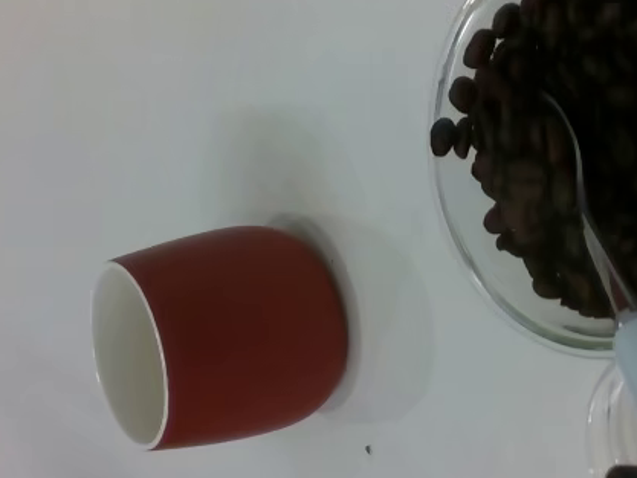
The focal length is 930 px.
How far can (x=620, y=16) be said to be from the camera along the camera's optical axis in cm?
19.3

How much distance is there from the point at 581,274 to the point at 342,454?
0.240 meters

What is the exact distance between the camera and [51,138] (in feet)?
2.227

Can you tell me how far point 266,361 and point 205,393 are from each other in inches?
1.15

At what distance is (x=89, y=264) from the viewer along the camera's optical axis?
2.154 feet

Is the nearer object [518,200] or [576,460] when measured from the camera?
[518,200]

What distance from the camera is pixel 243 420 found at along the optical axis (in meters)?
0.382

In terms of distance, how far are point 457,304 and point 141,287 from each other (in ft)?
0.400

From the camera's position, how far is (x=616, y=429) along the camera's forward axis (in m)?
0.291

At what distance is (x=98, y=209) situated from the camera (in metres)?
0.627

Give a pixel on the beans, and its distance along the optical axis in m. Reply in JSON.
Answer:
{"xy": [622, 119], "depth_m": 0.198}

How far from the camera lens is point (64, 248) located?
69.4cm

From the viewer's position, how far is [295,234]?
428 millimetres

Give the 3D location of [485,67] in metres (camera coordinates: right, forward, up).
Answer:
(0.039, 0.220, 0.040)

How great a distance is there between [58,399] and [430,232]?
501 millimetres

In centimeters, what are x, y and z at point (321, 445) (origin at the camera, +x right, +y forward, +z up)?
(0.1, 43.8, -9.8)

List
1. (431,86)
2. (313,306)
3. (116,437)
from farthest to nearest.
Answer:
1. (116,437)
2. (313,306)
3. (431,86)

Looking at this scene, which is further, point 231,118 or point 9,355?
point 9,355
